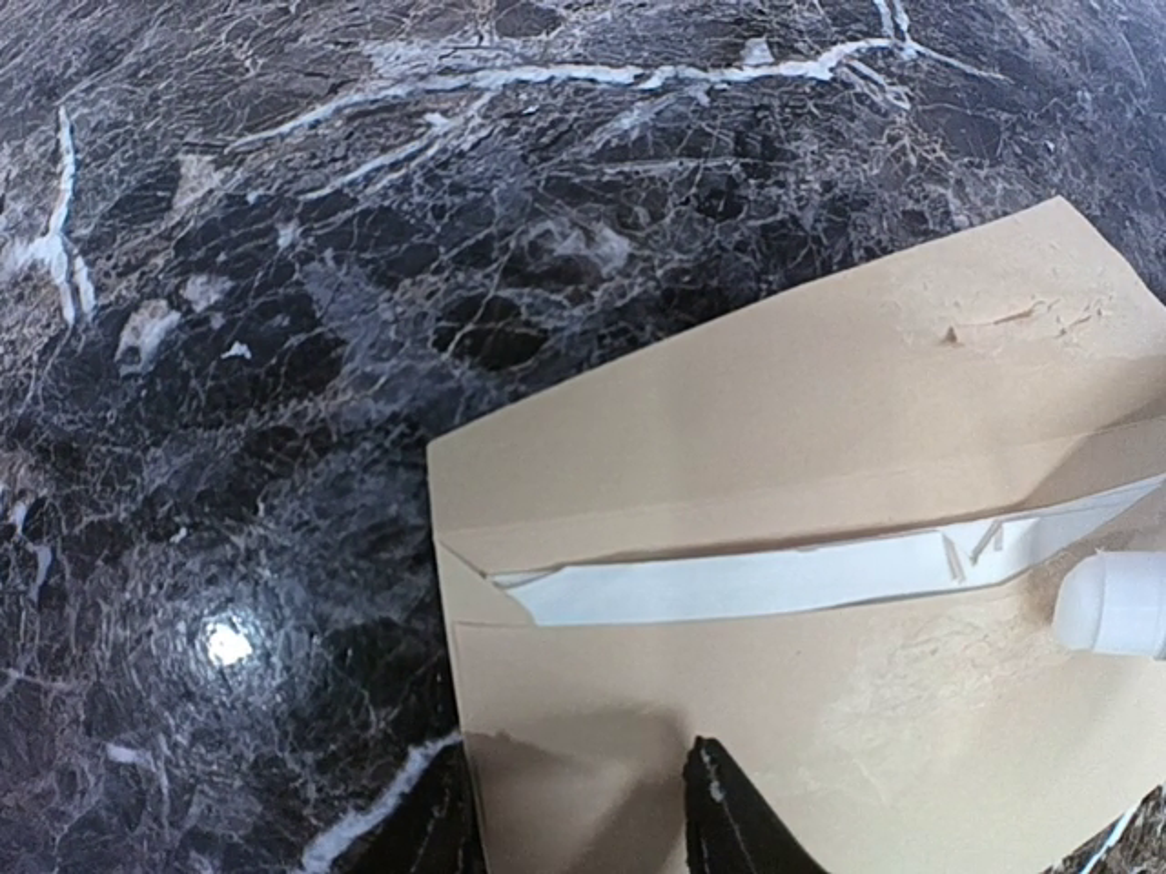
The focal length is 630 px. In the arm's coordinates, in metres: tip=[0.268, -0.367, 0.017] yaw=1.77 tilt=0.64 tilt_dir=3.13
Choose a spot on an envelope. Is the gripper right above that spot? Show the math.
Envelope: pixel (953, 396)
Going straight down, the gripper lands at: (580, 765)
Offset right in the picture ≈ 0.080 m
Offset up in the picture ≈ 0.064 m
Picture right, in the arm's axes = (cos(yaw), sin(yaw)) = (cos(1.77), sin(1.77)) = (-0.198, 0.980)
Picture up, in the arm's axes = (-sin(yaw), cos(yaw)) = (-0.980, -0.198)
Move = offset right × picture right + offset up × picture up = 0.080 × (-0.198, 0.980) + 0.064 × (-0.980, -0.198) = (-0.079, 0.066) m
New position = tip + move = (0.268, -0.367) + (-0.079, 0.066) = (0.189, -0.301) m
Distance to move = √((-0.079)² + 0.066²) = 0.103 m
Lined up (within 0.02 m)? 0.103 ≥ 0.02, so no
